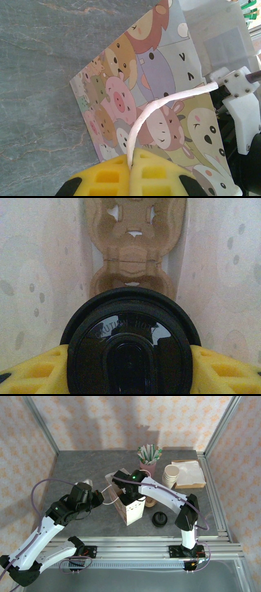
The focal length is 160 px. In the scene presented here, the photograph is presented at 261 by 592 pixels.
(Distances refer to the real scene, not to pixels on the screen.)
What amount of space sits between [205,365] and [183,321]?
36mm

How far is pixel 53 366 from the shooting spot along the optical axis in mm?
70

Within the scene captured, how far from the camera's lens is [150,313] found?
0.084 m

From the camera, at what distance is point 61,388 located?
0.061 m

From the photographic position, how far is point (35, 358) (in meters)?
0.076

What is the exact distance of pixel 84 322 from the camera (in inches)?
3.32

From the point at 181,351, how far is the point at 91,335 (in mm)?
48

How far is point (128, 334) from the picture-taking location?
8.4cm

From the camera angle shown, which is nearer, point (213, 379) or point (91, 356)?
point (213, 379)

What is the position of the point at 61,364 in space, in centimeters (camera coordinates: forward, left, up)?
(7.0, 3.1, -3.1)

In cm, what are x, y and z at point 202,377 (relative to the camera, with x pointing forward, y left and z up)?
(6.3, -2.8, -3.3)

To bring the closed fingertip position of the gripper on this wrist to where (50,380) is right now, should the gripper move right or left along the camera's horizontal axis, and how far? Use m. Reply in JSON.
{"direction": "left", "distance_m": 0.031}

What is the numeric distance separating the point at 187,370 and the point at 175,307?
0.037 meters

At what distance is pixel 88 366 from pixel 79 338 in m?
0.015

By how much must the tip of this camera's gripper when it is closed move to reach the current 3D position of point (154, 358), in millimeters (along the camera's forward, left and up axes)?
(-9, -11, 1)

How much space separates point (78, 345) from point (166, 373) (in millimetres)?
48

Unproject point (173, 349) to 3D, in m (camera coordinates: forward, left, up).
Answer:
(0.085, -0.022, -0.029)

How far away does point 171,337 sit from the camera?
0.278 feet

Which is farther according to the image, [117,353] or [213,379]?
[117,353]

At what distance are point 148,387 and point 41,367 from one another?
0.175 feet

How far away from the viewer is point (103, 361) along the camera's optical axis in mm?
83

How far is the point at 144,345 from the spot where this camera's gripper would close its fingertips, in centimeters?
1.4

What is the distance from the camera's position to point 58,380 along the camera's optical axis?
6.1cm

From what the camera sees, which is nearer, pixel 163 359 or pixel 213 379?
pixel 213 379
